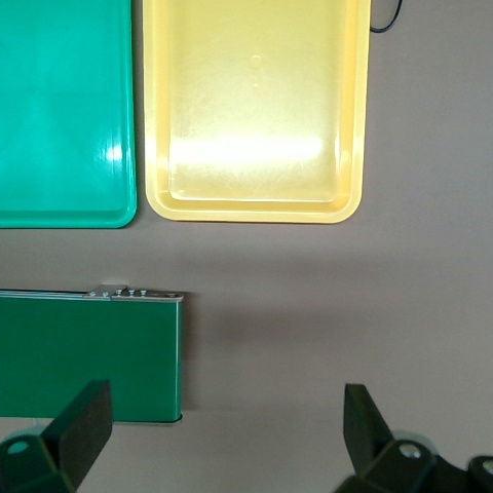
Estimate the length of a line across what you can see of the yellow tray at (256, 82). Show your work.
True size ≈ 26.4 cm
Edge pixels: (145, 111), (364, 111)
Size in pixels = 364 - 145 = 219 px
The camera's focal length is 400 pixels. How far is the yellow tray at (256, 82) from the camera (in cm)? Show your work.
Distance from the camera = focal length × true size / size in pixels = 400 × 26.4 / 219 = 48.2 cm
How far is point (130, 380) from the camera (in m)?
0.473
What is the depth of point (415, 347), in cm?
53.8
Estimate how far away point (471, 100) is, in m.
0.498
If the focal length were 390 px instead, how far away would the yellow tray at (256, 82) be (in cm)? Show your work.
Distance from the camera = focal length × true size / size in pixels = 390 × 26.4 / 219 = 47.0 cm
